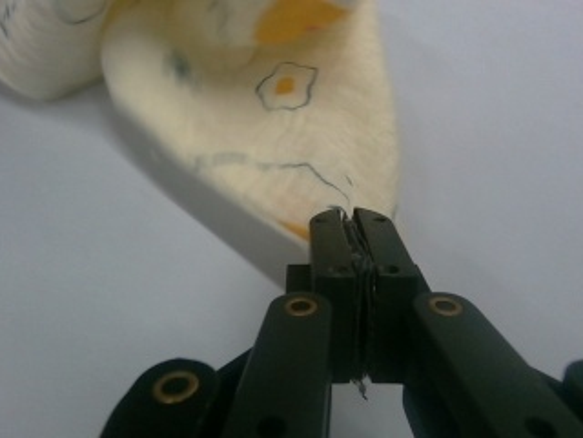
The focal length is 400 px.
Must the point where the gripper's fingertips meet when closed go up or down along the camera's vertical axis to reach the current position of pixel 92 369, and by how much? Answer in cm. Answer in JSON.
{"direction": "down", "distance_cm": 3.8}

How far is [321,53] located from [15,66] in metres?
0.126

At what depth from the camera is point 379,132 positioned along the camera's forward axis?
0.152 m

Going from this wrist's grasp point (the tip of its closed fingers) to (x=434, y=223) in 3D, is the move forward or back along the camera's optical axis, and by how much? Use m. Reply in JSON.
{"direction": "forward", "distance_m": 0.030}

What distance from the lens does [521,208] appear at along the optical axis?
0.143m

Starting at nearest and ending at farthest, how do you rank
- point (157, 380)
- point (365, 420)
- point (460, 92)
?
point (157, 380)
point (365, 420)
point (460, 92)

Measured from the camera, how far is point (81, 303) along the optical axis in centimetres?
13.4

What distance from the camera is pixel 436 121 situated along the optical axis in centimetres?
16.4

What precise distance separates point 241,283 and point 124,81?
0.095 metres

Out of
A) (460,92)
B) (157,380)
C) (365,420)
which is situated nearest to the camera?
(157,380)

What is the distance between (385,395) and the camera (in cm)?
11.6

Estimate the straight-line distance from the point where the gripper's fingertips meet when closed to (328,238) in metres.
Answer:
0.022

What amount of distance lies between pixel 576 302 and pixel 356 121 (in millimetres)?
99

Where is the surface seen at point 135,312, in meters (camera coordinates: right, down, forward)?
(-0.051, 0.031, 0.132)

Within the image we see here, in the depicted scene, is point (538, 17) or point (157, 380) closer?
point (157, 380)

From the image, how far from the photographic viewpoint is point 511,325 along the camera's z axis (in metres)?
0.123

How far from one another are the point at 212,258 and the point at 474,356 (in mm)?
100

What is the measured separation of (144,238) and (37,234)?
3.9 centimetres

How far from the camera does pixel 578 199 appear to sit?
5.66 inches

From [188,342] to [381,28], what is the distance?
16.8 cm

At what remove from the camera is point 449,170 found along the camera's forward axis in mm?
152

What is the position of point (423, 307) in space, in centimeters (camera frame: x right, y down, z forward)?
(2.4, 1.6, 7.0)

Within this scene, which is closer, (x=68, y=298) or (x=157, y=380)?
(x=157, y=380)

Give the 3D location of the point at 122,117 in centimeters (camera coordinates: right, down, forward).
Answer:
(-7.0, -4.2, 16.8)

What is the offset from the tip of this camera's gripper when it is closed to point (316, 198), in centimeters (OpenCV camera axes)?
(-0.7, -1.5, 1.6)

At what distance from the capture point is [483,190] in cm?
14.7
